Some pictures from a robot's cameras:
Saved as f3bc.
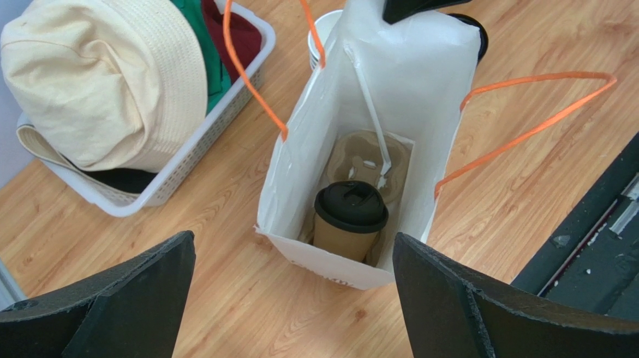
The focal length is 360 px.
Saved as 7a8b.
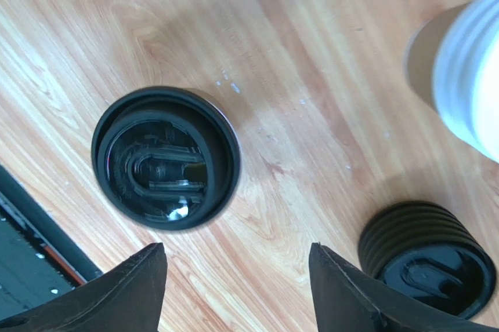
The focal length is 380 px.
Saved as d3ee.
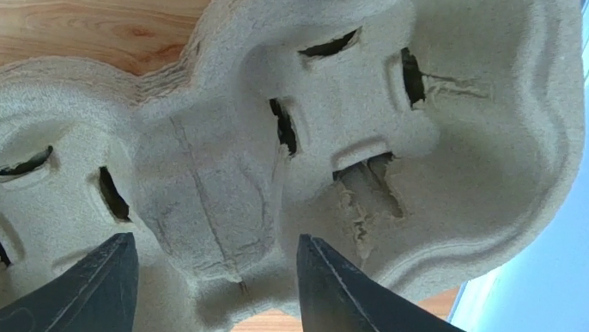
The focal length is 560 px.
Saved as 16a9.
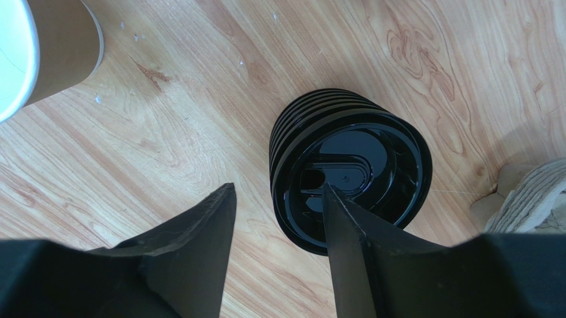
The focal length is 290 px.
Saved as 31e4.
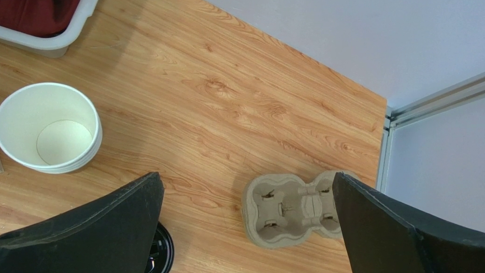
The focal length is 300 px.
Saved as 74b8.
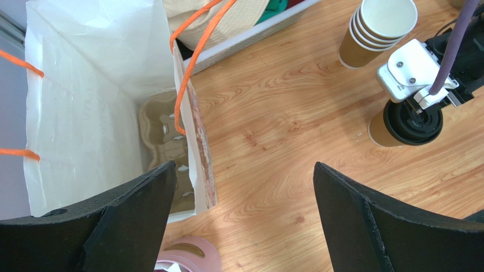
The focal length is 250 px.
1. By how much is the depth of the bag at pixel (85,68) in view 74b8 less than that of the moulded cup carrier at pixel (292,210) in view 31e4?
187 millimetres
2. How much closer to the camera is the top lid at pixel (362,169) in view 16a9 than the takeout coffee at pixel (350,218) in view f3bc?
224 millimetres
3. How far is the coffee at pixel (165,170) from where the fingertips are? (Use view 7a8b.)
83 millimetres
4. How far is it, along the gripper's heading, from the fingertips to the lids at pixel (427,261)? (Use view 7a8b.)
70 millimetres
